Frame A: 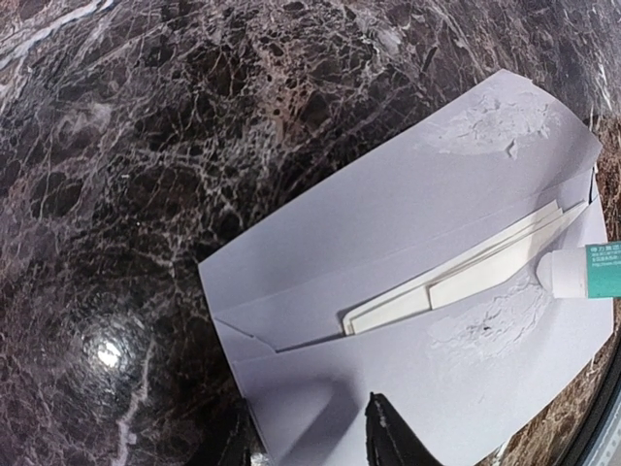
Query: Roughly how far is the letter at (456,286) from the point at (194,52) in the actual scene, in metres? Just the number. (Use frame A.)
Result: 0.122
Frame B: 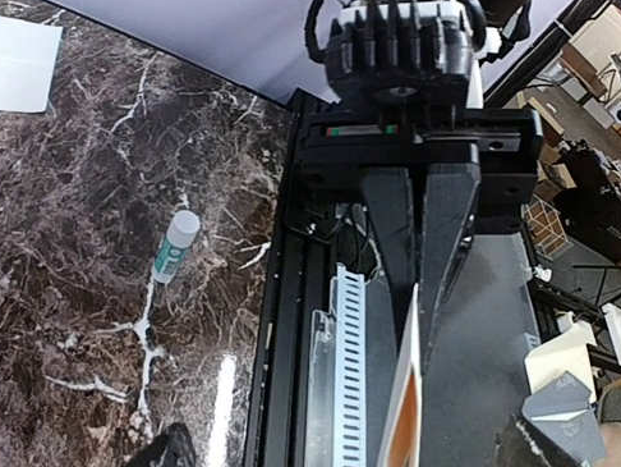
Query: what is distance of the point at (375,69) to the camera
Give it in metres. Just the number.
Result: 0.093
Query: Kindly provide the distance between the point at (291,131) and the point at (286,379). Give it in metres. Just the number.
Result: 0.376
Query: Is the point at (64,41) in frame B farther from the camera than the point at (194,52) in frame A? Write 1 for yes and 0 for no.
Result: 1
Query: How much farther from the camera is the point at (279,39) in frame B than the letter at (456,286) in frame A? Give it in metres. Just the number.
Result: 0.539
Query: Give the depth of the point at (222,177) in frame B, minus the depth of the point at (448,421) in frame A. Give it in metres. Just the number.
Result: 0.414
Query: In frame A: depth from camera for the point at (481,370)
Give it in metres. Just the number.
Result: 0.114
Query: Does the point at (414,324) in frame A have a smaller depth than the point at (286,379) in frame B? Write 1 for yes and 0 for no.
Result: 1
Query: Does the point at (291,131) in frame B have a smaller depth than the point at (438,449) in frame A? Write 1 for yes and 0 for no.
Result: 0
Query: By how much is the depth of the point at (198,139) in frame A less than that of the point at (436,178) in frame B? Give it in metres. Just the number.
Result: 0.060
